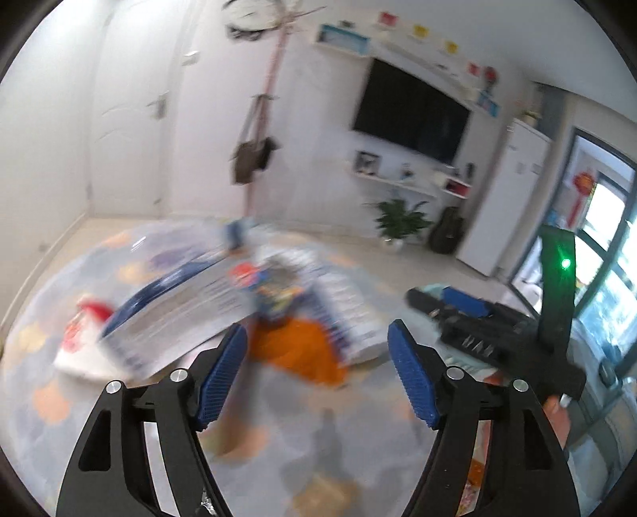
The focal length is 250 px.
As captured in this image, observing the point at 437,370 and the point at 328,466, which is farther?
the point at 328,466

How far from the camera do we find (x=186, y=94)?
1.19 meters

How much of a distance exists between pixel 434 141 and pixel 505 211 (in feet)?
3.35

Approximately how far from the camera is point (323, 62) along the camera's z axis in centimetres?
126.7

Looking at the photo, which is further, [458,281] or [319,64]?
[458,281]

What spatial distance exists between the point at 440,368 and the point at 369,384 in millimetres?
202

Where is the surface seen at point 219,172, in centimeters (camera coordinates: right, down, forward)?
(-72.2, -66.7, 159.8)

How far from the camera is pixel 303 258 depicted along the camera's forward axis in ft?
1.27

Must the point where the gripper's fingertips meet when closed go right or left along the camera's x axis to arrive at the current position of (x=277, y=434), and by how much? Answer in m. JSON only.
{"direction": "left", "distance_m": 0.038}

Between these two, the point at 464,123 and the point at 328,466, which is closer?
the point at 328,466

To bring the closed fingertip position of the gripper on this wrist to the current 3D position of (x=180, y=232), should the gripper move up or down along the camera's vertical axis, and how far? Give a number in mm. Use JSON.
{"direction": "up", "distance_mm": 76}

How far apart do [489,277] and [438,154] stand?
1.54m

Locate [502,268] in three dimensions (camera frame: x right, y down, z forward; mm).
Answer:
(2148, 51, 2294)

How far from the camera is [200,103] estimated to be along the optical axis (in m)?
1.26

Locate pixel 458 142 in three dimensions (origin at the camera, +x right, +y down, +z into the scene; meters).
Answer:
(1.257, -1.088, 1.750)

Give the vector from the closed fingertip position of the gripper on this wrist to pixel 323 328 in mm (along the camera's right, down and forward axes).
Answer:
(6, 43, 158)

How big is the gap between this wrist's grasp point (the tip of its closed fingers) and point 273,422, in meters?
0.13

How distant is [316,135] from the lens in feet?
5.26

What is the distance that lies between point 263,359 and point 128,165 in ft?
6.55

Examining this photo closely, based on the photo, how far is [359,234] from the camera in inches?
86.65

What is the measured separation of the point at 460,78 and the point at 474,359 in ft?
7.86

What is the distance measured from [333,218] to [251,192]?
2.537ft

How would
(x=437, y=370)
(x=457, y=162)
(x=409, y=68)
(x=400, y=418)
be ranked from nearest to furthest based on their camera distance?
(x=437, y=370), (x=400, y=418), (x=409, y=68), (x=457, y=162)

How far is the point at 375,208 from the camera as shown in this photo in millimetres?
2076

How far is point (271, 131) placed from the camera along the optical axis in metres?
1.52

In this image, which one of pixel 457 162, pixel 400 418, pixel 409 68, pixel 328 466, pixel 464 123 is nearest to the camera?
pixel 328 466

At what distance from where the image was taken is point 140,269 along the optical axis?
0.902 feet
